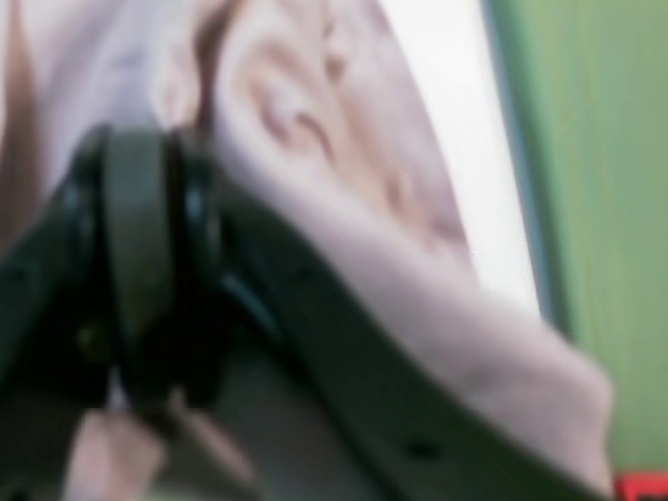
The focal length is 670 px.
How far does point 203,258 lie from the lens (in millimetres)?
91

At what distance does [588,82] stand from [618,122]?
21 millimetres

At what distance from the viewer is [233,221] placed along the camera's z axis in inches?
3.63

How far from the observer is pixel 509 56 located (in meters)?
0.285

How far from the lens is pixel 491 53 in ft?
0.929

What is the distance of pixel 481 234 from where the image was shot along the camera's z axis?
264mm

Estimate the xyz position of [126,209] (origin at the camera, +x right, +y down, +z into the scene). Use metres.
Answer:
(-0.028, -0.006, 0.089)

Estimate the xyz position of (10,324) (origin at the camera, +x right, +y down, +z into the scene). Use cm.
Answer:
(-3.6, 0.9, 7.0)

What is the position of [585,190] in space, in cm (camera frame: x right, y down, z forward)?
(9.2, -2.4, 28.7)

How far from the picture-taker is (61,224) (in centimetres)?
8.6

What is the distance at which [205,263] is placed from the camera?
0.298 ft

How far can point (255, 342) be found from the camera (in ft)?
0.272

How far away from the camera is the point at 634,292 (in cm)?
29.0
